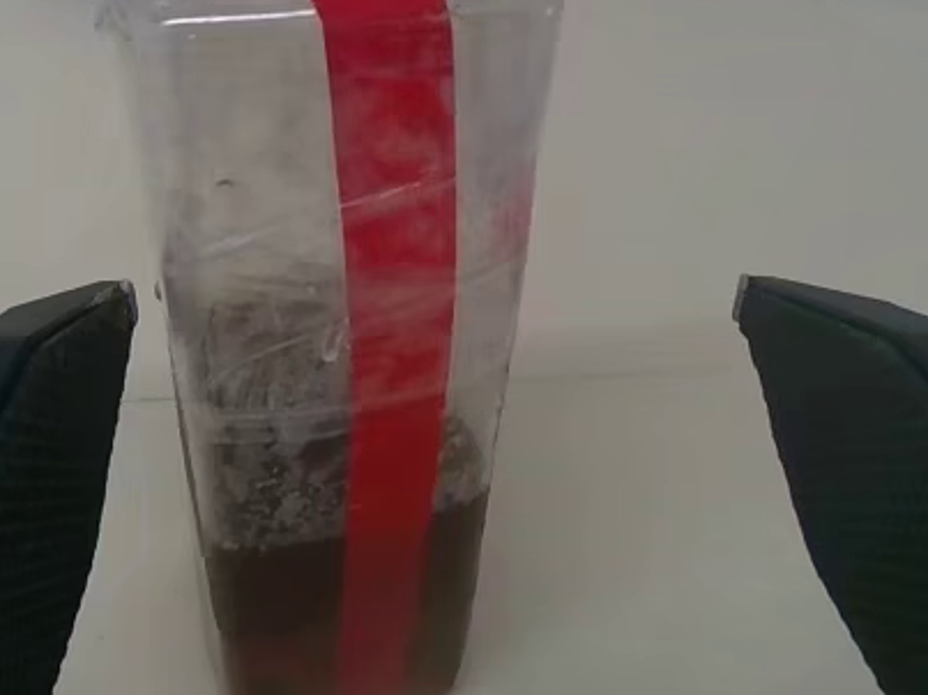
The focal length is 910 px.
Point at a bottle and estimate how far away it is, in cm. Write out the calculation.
Pixel: (337, 295)
Edges: (151, 215), (534, 178)
Size in the image = √((534 - 151)² + (215 - 178)²) = 385 px
True size ≈ 4.1 cm
Distance from the camera = focal length · true size / size in the image = 910 · 4.1 / 385 = 9.7 cm
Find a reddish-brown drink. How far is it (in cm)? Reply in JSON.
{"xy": [282, 638], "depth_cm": 13.1}
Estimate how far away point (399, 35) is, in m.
0.083
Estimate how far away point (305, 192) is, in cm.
9.0
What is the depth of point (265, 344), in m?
0.101
